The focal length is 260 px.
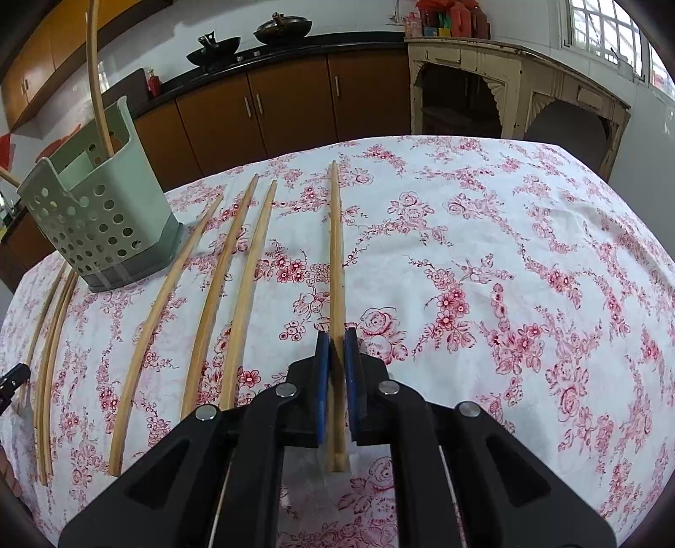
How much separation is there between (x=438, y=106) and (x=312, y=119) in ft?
2.039

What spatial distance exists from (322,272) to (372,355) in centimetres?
6.3

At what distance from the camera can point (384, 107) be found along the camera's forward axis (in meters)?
1.134

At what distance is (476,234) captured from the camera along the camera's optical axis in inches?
6.84

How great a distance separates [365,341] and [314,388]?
0.180 feet

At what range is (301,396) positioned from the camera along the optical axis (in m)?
0.077

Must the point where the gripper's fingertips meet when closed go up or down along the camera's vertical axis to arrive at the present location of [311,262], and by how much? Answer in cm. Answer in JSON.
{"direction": "up", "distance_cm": 4.4}

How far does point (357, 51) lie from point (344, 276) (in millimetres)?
1280

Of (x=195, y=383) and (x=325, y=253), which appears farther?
(x=325, y=253)

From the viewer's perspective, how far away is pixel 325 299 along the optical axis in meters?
0.150

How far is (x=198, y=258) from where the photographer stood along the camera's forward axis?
188 mm

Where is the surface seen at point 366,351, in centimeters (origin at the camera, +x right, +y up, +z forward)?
(1.5, -3.9, 12.7)

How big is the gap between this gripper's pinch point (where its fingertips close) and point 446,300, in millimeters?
66

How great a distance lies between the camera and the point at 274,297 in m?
0.156

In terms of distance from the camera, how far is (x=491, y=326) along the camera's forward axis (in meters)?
0.125

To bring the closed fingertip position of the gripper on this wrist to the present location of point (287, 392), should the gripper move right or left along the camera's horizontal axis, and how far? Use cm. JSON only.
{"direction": "left", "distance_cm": 1.7}

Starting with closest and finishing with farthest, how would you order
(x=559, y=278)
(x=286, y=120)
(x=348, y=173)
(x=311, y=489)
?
(x=311, y=489)
(x=559, y=278)
(x=348, y=173)
(x=286, y=120)

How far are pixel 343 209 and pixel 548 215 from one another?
7.79 inches

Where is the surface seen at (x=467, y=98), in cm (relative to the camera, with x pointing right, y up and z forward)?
(73.4, 99.2, 108.5)

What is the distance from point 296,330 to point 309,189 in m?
0.144

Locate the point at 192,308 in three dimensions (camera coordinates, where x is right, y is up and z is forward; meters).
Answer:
(-0.099, -0.023, 0.156)

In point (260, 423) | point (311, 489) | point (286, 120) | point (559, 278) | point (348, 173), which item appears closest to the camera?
point (260, 423)

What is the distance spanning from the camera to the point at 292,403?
7.4cm

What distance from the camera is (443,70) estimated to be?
3.086ft

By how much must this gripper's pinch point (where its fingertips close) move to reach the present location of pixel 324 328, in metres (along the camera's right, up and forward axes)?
(-0.008, 0.007, 0.008)
